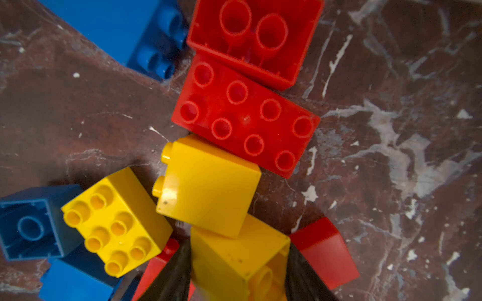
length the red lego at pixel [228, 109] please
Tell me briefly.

6.2 centimetres or so.

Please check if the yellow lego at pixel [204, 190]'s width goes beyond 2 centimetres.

Yes.

